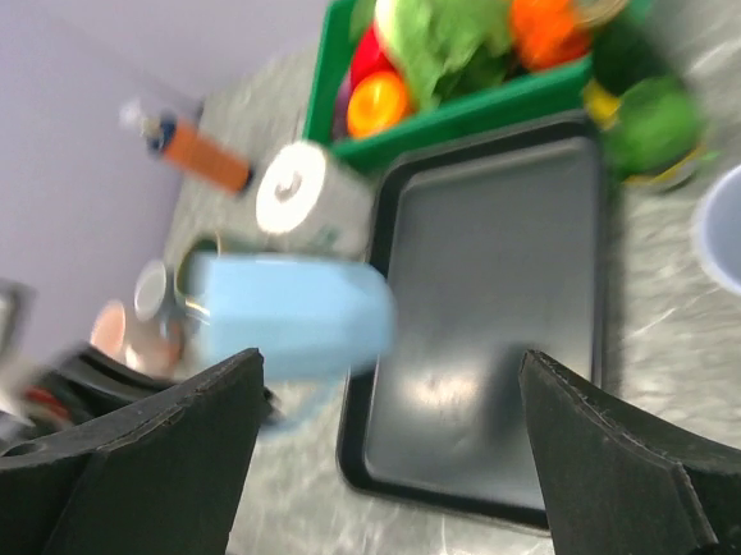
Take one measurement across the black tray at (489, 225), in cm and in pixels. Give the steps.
Physical size ≈ 34.2 cm
Edges: (453, 509), (514, 127)
Size in the image = √((514 - 453)² + (509 - 127)²) = 387 px
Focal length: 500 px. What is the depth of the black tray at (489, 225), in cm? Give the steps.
Depth = focal length × physical size / size in the image = 500 × 34.2 / 387 = 44.2 cm
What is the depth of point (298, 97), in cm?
73.8
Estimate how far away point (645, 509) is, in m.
0.070
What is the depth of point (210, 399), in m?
0.110
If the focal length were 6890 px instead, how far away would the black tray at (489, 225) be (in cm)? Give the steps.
Depth = focal length × physical size / size in the image = 6890 × 34.2 / 387 = 608.9 cm
